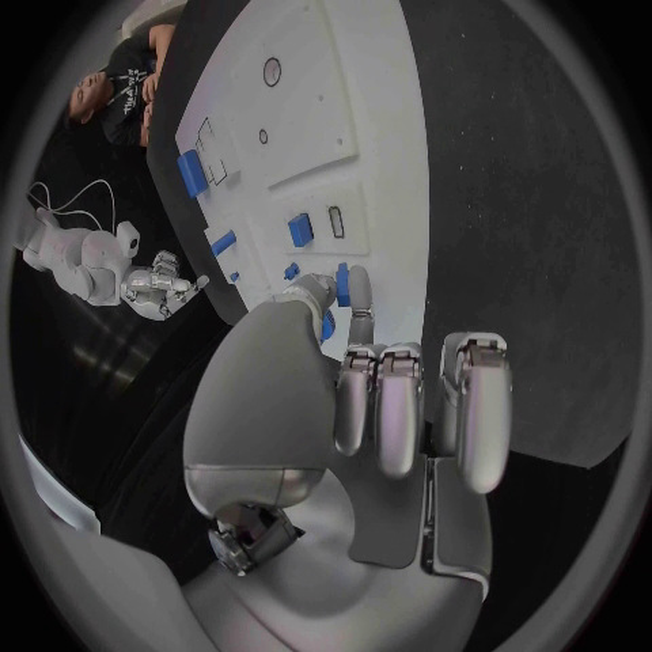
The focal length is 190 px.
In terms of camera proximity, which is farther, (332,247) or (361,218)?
(332,247)

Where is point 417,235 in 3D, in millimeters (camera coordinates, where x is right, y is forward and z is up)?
(72, 128, 57)

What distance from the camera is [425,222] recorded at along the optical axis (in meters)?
0.119

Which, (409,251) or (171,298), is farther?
(171,298)

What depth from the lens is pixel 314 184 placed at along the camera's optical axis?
151mm

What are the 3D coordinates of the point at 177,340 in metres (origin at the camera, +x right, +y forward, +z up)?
(-1.074, 1.061, -0.084)

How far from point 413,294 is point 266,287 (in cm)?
22.7

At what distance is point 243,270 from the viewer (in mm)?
292

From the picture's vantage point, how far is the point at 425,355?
19.4 centimetres

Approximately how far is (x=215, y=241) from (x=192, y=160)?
124mm

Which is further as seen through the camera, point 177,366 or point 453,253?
point 177,366

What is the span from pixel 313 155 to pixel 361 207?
5.4cm

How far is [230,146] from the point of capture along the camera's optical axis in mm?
165

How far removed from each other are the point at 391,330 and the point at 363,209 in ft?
0.368

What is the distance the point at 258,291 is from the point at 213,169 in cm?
19.5

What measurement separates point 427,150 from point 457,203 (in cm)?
3.7

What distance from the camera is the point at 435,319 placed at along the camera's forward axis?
6.44 inches

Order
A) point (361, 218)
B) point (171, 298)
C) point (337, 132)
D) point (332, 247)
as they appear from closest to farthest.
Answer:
point (337, 132) → point (361, 218) → point (332, 247) → point (171, 298)

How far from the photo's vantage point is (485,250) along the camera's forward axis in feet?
0.341

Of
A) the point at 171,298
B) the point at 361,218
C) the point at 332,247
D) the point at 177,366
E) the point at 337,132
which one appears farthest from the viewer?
the point at 177,366

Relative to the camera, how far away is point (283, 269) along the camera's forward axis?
0.836 feet

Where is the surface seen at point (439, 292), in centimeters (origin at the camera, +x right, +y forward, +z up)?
(10.1, 14.6, 2.4)

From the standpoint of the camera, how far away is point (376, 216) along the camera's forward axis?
0.139 meters
